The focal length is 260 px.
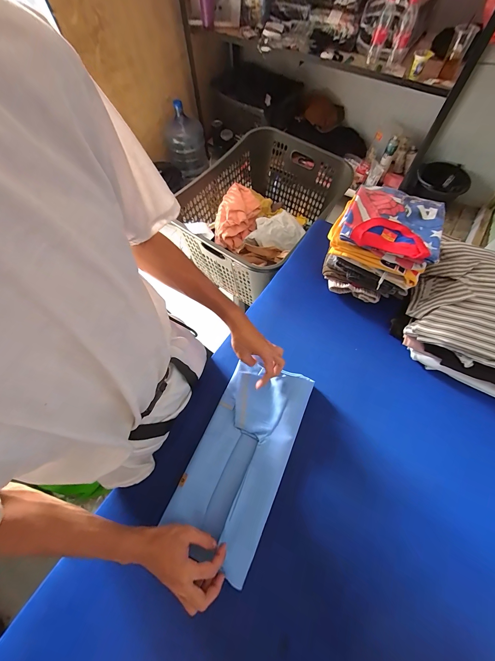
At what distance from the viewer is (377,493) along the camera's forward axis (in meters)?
0.57

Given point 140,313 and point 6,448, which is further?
point 140,313

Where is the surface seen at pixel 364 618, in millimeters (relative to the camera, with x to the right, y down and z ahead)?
(203, 499, 456)

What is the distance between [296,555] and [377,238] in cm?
64.8

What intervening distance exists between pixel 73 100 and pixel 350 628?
0.78 meters

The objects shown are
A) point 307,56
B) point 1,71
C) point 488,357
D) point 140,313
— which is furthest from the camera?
point 307,56

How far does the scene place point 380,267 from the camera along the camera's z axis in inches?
21.73

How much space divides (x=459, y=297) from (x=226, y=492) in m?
0.59

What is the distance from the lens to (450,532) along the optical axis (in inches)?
20.39

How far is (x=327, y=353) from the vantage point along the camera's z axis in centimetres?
67.9

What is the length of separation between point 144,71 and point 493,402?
2.19 m

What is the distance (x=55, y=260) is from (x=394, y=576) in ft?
2.38

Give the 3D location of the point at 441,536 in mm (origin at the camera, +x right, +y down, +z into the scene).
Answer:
(382, 406, 517)

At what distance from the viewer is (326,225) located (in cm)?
73.9

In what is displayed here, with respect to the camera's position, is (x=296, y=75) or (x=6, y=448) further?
(x=296, y=75)

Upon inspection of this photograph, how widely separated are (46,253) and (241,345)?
0.35 meters

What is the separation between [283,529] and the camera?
0.55 m

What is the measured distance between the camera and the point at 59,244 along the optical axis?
18.5cm

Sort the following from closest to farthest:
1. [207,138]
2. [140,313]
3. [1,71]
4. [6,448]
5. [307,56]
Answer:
[1,71] → [6,448] → [140,313] → [307,56] → [207,138]

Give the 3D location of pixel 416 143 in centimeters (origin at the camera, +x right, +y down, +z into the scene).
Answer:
(106.2, -117.5, 164.9)

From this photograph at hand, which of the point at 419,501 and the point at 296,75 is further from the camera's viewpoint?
the point at 296,75

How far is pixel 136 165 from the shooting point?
11.95 inches

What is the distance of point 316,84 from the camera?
1.76 m
